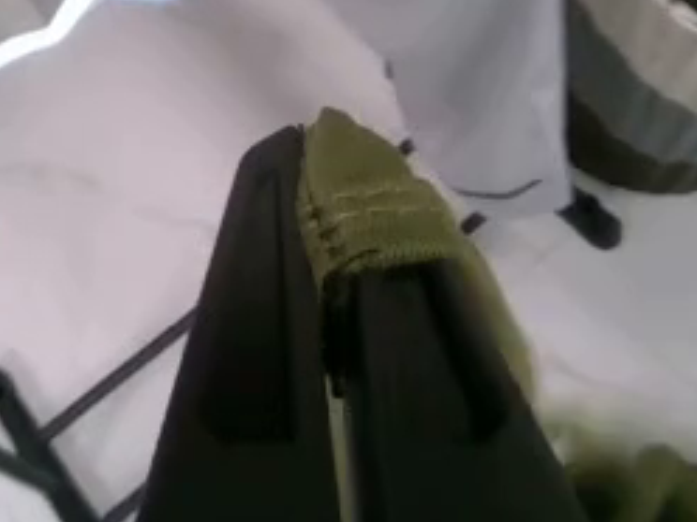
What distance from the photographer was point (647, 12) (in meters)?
0.81

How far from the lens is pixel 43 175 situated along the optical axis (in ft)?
4.27

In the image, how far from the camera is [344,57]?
1336 millimetres

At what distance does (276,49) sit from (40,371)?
22.81 inches

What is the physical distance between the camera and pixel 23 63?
1.39 m

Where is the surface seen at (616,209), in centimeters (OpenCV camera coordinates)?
(32.7, -6.8, 118.8)

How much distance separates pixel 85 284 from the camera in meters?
1.22

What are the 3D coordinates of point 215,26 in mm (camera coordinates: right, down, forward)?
(-209, -365, 1385)

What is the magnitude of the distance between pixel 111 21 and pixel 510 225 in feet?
2.31

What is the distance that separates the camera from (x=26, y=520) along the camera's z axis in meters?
1.09

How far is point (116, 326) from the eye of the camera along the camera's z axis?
3.906 ft

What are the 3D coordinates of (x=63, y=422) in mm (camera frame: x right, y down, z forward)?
(-360, 203, 1135)

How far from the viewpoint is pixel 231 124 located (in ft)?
4.29

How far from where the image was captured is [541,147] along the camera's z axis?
2.525 ft
